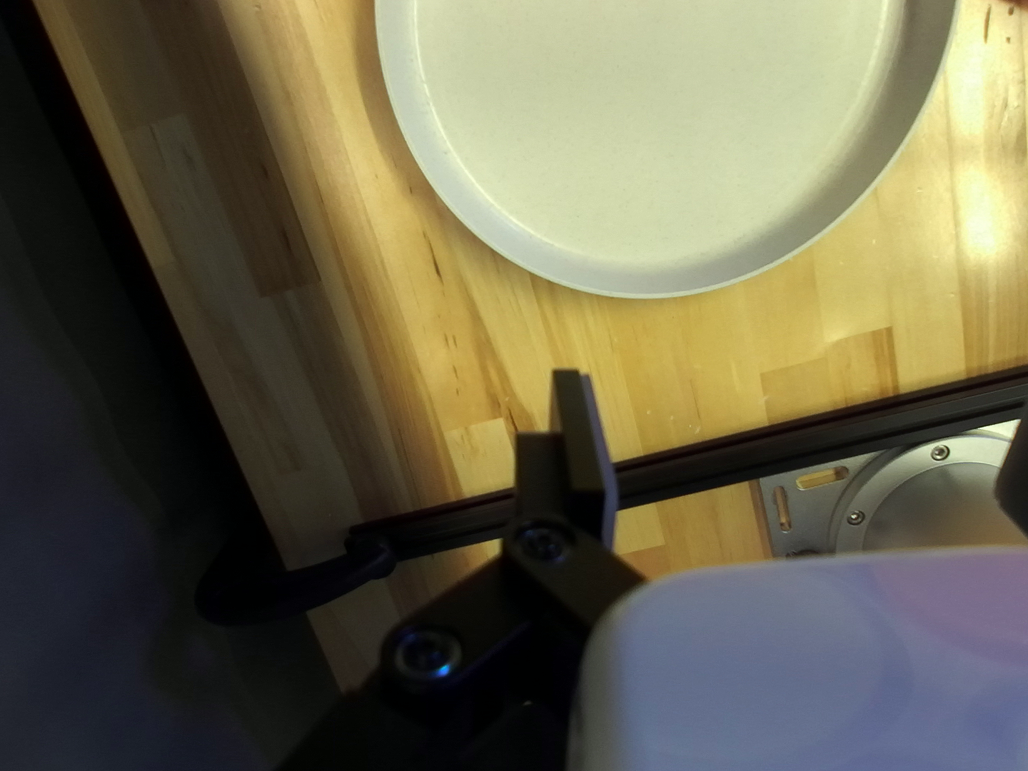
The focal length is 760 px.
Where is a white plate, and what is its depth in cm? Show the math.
Pixel: (649, 130)
Endpoints: (410, 148), (900, 148)
Apparent size = 900 - 410 = 490 px
Real size ≈ 22.5 cm
Depth = focal length × real size / apparent size = 760 × 22.5 / 490 = 34.9 cm
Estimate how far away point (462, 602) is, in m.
0.101
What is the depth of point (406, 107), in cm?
34.8
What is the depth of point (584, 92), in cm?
35.5
